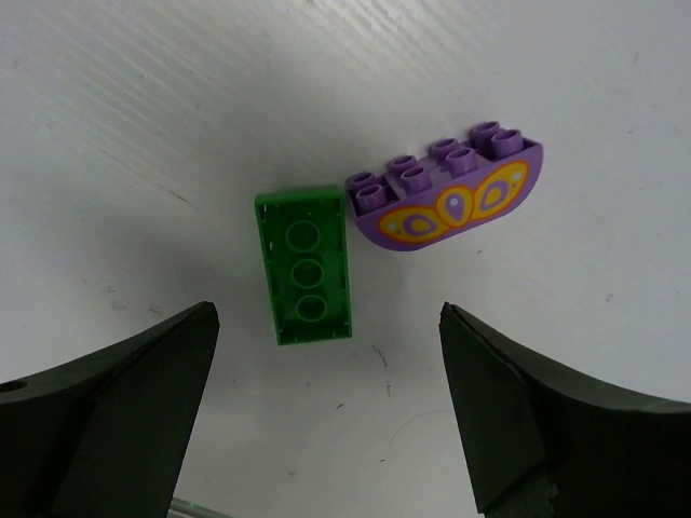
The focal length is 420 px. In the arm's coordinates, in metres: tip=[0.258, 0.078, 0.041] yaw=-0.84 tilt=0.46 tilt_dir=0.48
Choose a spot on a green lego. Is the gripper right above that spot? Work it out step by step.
Green lego: at (300, 221)
Where the gripper would land: (323, 285)
Offset right in the picture ≈ -0.008 m
Offset up in the picture ≈ 0.029 m
Picture right, in the arm's axes = (cos(yaw), sin(yaw)) = (cos(-0.84), sin(-0.84)) = (0.667, -0.745)
Picture up, in the arm's axes = (-sin(yaw), cos(yaw)) = (0.745, 0.667)
Move = offset right · picture right + offset up · picture up = -0.008 · (0.667, -0.745) + 0.029 · (0.745, 0.667) = (0.016, 0.025) m
Goal = tip + move = (0.258, 0.078) + (0.016, 0.025) = (0.274, 0.103) m
Length of the move = √(0.016² + 0.025²) = 0.030 m
Lined up (within 0.02 m)? 0.030 ≥ 0.02, so no
